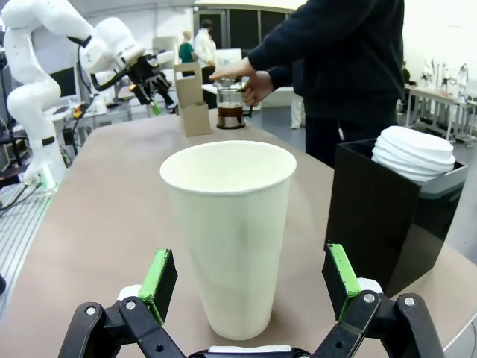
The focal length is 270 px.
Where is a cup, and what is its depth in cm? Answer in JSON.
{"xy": [227, 232], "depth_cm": 15.3}
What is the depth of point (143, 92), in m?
0.703
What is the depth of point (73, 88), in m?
2.646
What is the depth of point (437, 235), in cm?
23.5
